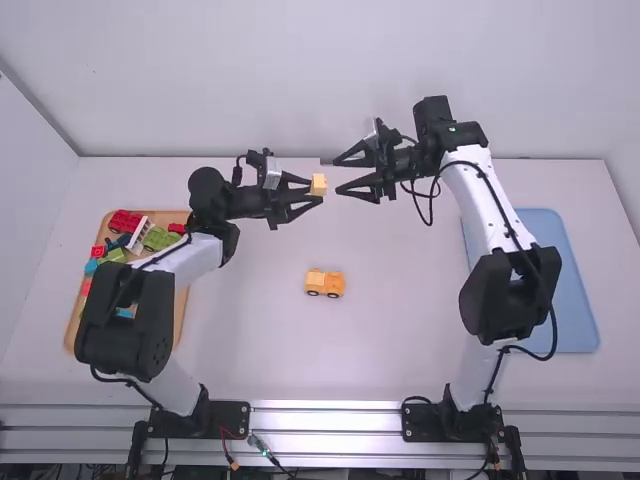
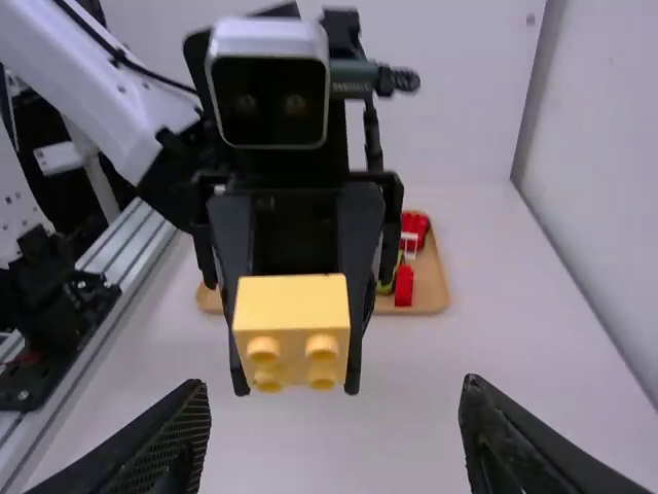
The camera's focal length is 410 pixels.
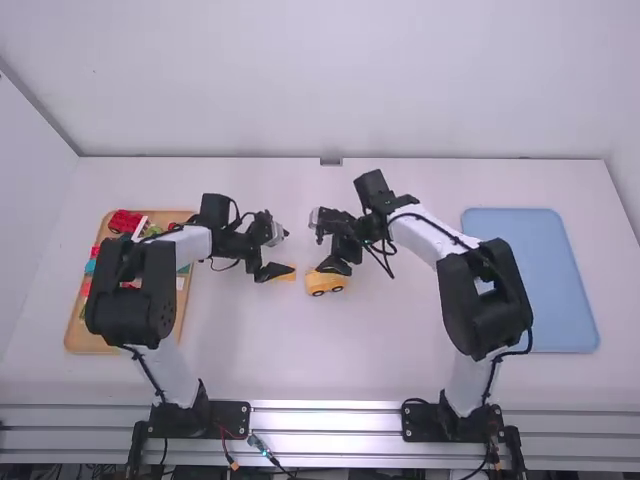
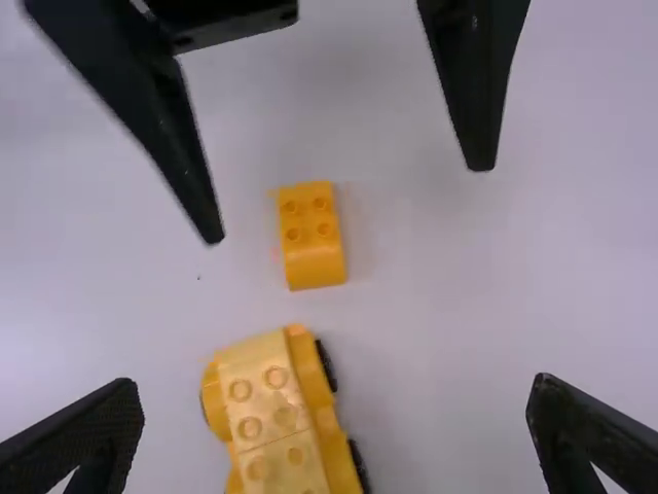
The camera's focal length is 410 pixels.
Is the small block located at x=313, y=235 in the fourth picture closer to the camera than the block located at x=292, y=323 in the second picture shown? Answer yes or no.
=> No.
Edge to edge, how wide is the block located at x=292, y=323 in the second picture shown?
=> 0.031 m.
